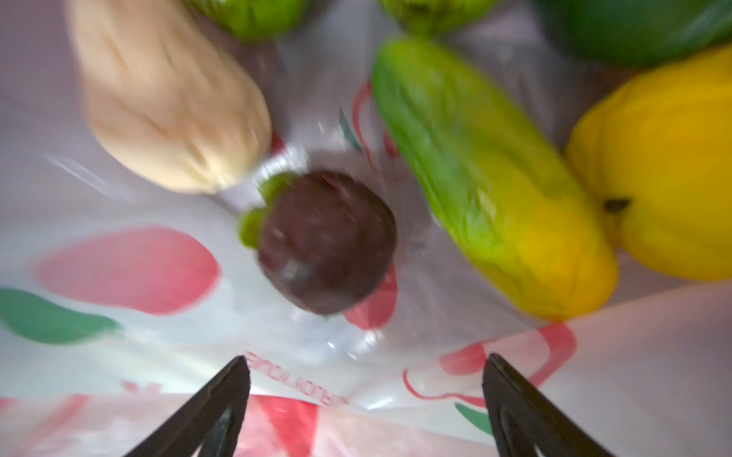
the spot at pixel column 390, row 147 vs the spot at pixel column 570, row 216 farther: spot at pixel column 390, row 147
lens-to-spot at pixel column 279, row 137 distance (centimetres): 14.4
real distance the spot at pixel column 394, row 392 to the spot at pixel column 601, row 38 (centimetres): 18.2
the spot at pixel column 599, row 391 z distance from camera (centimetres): 13.6
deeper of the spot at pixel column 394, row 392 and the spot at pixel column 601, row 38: spot at pixel column 394, row 392
